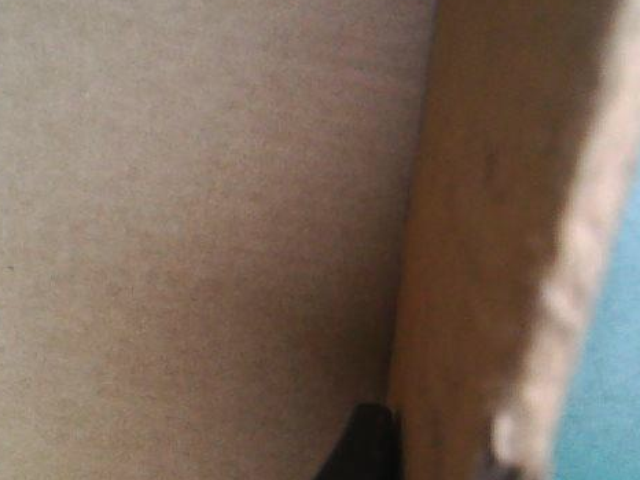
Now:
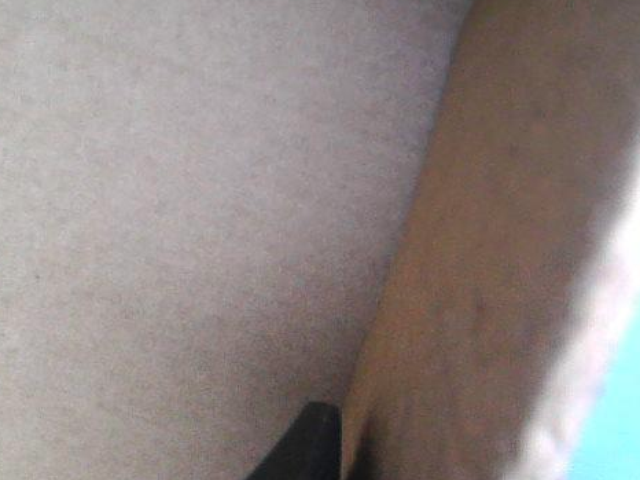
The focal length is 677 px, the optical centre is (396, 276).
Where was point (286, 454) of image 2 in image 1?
on the gripper
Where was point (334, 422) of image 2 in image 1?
on the gripper
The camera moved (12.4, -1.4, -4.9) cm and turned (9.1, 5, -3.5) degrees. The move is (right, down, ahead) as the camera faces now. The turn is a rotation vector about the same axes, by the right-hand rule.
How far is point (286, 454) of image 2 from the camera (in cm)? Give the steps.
In image 1: it moves with the camera, so can't triangulate
Depth ≈ 9.8 cm
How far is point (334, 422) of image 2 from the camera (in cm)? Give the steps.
In image 1: it moves with the camera, so can't triangulate
Depth ≈ 11.0 cm
